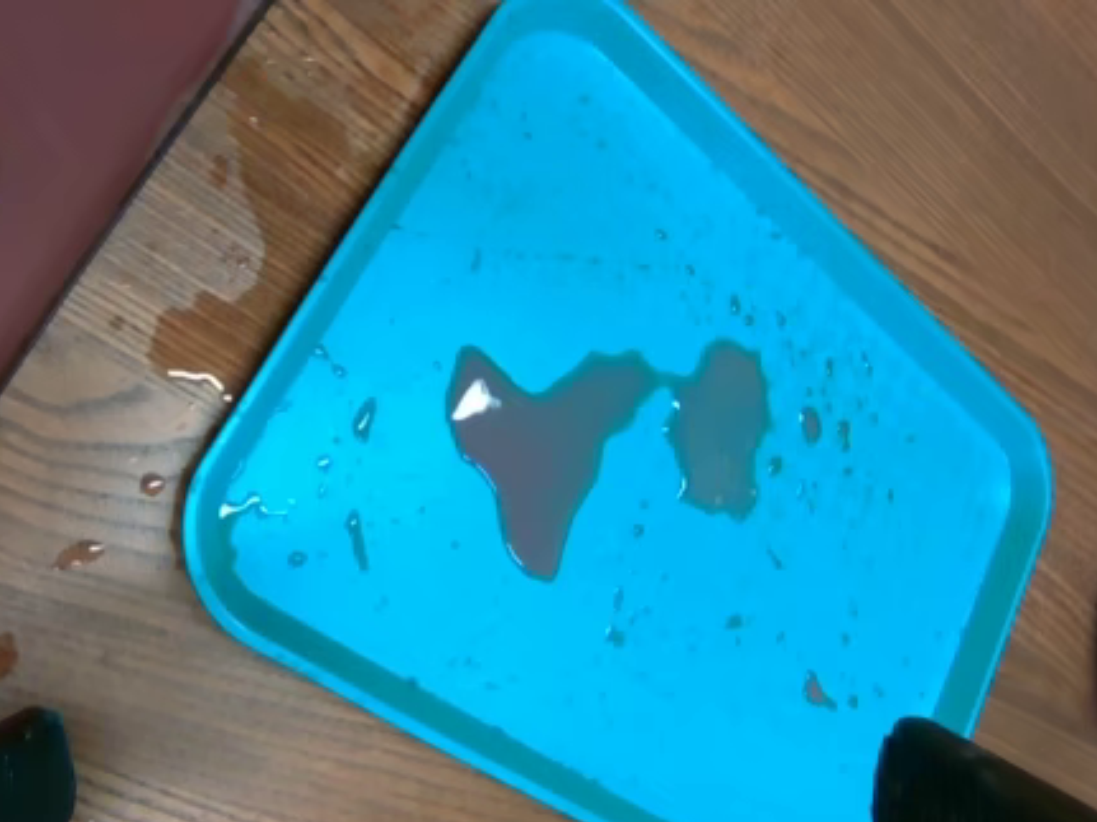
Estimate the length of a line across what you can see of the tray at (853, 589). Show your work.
Actual span ≈ 30.3 cm
Opposite edges: (500, 778), (813, 196)
Span in pixels = √((813 − 500)² + (778 − 196)²) = 661 px
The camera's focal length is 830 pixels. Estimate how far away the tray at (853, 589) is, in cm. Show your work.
Depth = focal length × actual span ÷ span in pixels = 830 × 30.3 ÷ 661 = 38.0 cm
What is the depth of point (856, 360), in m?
0.42
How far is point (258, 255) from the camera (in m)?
0.30
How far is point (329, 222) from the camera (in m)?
0.31
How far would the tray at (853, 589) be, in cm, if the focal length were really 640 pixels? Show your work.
Depth = focal length × actual span ÷ span in pixels = 640 × 30.3 ÷ 661 = 29.3 cm
